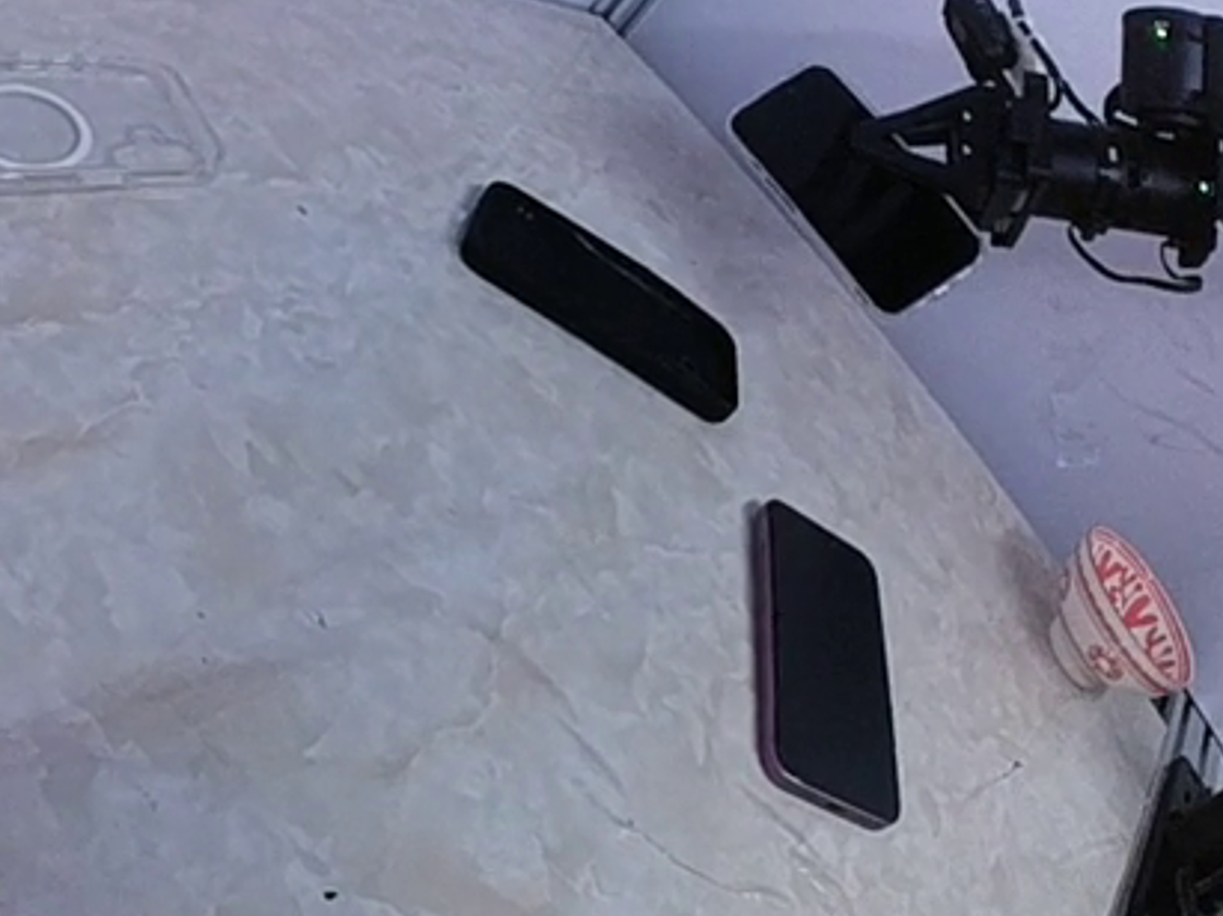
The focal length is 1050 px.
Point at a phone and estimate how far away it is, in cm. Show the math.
Location: (537, 254)
Opposite edges: (475, 215), (735, 382)
Span in pixels = √((735 − 475)² + (382 − 215)²) = 309 px
Actual span ≈ 15.1 cm
Distance from the camera = focal length × actual span ÷ span in pixels = 1050 × 15.1 ÷ 309 = 51.3 cm
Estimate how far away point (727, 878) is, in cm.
32.8
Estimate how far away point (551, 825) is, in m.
0.301
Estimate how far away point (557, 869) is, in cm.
29.2
